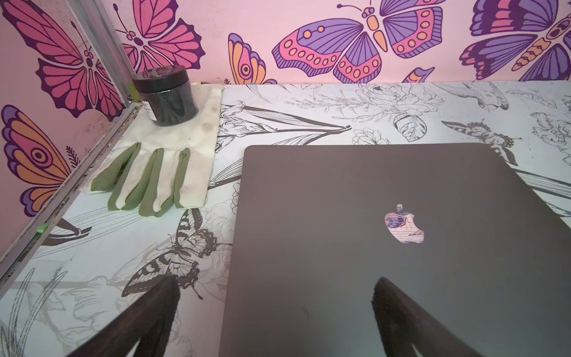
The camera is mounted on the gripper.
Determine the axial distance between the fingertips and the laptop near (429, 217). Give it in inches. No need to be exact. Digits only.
3
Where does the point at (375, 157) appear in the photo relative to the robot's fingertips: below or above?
above
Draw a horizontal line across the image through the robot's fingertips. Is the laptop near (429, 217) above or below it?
above
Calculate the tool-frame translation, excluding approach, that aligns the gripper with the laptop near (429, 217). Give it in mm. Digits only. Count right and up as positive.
[144, -30]
